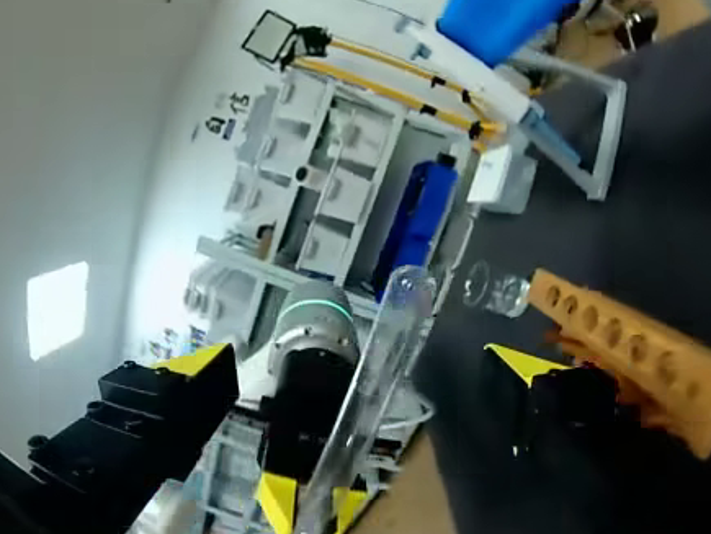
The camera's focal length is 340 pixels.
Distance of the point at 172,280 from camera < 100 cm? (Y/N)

N

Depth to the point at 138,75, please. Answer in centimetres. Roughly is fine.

approx. 169 cm

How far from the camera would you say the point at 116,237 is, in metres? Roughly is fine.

approx. 2.26 m

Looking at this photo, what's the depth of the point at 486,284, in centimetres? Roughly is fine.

approx. 44 cm

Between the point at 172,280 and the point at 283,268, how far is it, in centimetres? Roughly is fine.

approx. 124 cm

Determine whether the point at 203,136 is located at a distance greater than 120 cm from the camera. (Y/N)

Y

